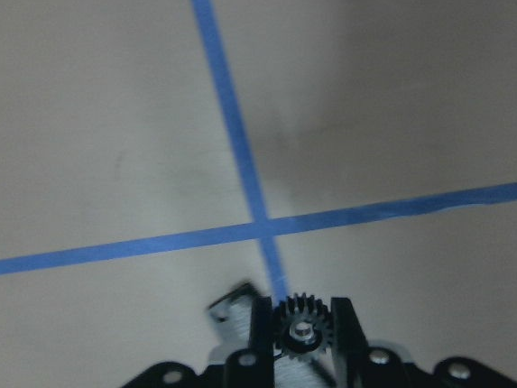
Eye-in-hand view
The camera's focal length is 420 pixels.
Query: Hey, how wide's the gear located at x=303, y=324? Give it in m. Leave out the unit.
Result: 0.019
